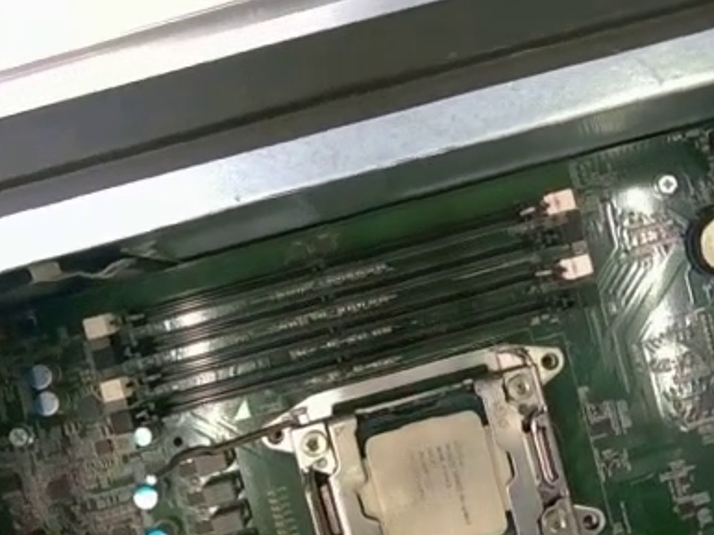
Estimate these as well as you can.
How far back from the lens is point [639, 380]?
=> Around 24.2 cm.
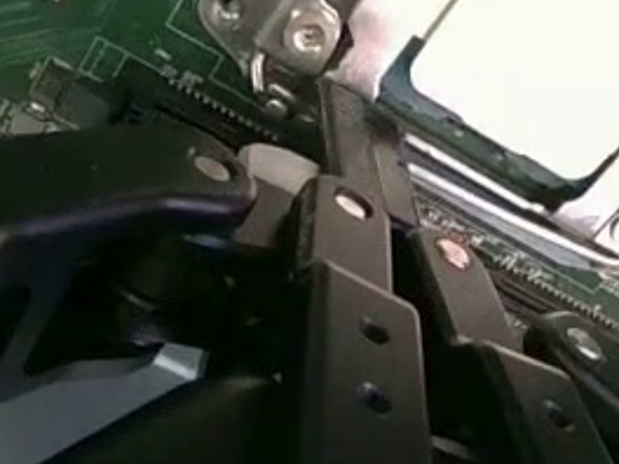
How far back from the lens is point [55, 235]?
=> Around 9.0 cm.
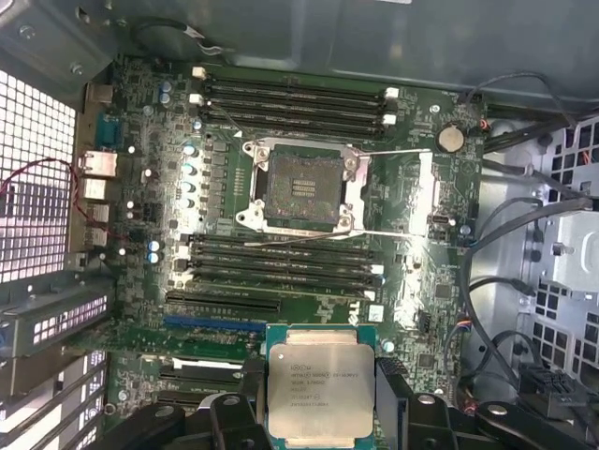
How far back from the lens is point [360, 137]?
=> Around 29.7 cm.
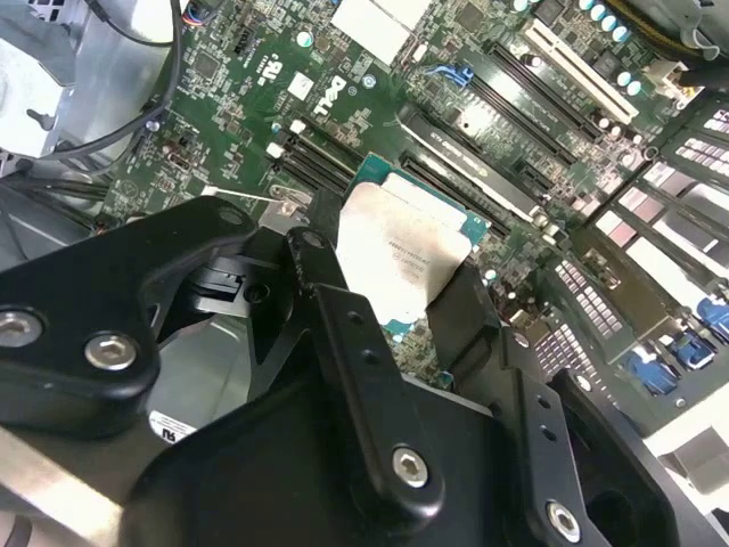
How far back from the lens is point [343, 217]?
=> Around 13.8 cm.
